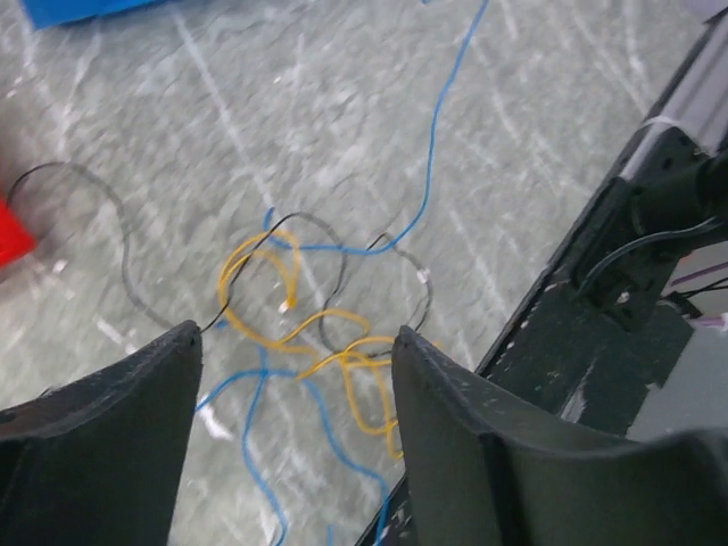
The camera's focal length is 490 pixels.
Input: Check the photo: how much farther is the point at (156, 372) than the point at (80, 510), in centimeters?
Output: 3.2
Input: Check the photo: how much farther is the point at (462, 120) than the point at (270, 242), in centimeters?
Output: 7.6
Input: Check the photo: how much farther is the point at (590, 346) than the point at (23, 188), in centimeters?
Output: 10.6
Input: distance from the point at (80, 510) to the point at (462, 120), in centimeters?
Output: 39.7
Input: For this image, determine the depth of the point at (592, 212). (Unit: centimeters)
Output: 43.0
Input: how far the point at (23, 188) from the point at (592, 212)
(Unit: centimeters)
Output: 42.9
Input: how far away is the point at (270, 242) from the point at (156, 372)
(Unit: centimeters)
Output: 24.1
